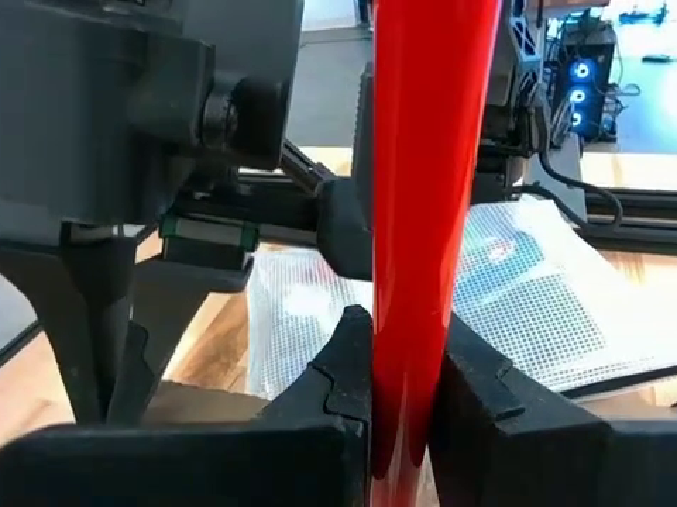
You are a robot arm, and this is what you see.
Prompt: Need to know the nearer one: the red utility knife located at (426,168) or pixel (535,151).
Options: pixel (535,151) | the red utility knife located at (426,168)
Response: the red utility knife located at (426,168)

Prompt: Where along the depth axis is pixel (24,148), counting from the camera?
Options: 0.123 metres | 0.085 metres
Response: 0.085 metres

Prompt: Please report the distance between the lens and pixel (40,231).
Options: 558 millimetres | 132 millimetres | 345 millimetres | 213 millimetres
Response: 132 millimetres

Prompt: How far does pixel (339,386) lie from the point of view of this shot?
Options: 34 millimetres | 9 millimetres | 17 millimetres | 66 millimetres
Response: 66 millimetres

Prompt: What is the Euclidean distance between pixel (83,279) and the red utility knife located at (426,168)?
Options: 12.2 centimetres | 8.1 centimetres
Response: 12.2 centimetres

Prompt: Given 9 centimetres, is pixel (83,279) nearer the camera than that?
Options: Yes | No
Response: No

